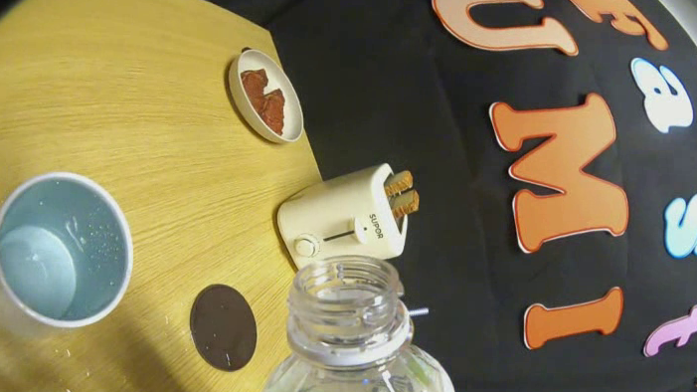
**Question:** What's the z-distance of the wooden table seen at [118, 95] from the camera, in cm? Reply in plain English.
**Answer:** The depth at the wooden table seen at [118, 95] is 26.1 centimeters.

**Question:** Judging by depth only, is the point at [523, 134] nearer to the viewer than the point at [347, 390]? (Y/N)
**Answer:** N

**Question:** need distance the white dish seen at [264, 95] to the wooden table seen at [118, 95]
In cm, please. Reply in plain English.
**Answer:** From the white dish seen at [264, 95] to the wooden table seen at [118, 95] it is 33.2 centimeters.

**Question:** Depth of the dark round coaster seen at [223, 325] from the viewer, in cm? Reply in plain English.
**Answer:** The camera is separated from the dark round coaster seen at [223, 325] by 29.5 centimeters.

